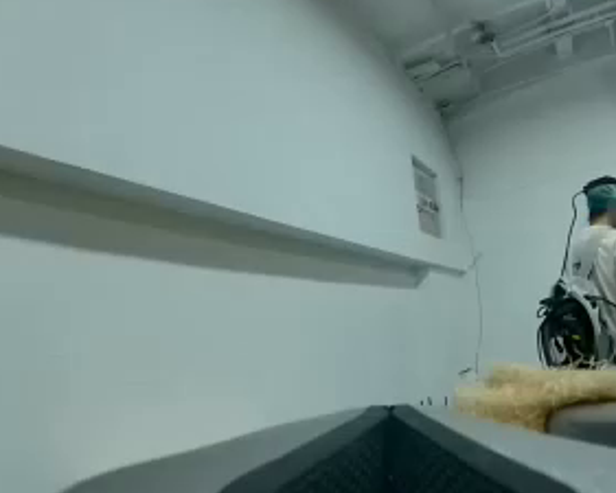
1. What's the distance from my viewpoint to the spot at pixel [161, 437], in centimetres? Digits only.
85.6
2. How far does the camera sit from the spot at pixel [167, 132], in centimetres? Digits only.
86.2
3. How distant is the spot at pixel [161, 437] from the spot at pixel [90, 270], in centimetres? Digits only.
48.7
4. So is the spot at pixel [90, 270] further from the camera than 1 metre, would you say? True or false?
false
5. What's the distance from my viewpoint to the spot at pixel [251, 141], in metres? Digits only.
1.071
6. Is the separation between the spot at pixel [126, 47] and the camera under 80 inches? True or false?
true
